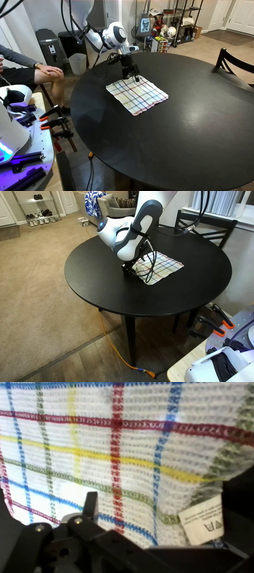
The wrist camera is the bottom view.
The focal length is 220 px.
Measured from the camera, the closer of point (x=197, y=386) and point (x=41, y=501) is point (x=197, y=386).
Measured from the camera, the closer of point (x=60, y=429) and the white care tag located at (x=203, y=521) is the white care tag located at (x=203, y=521).
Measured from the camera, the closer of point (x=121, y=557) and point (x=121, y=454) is point (x=121, y=557).
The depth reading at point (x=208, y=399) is 12.7 cm.
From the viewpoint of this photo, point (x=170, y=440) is 14.5 cm away.
